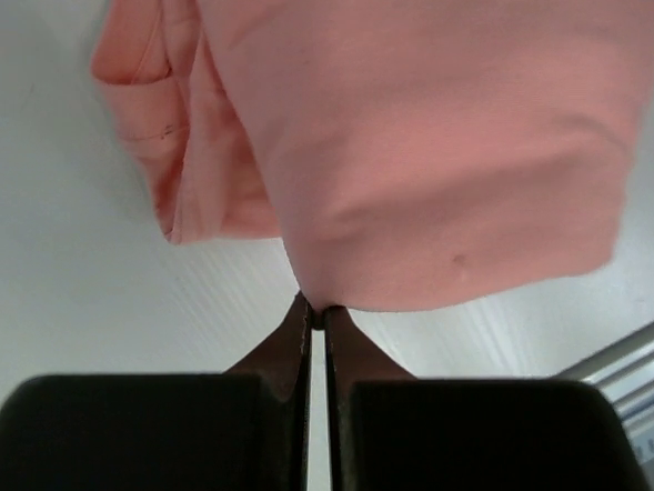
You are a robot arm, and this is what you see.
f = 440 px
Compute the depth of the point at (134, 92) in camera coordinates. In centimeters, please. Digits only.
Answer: 15.3
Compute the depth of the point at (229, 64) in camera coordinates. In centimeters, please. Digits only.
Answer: 14.0
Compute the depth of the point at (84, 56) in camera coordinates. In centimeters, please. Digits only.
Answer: 15.8
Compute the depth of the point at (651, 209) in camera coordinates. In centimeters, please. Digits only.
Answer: 25.8
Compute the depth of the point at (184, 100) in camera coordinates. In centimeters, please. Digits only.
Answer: 15.8
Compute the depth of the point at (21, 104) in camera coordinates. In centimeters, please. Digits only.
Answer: 15.9
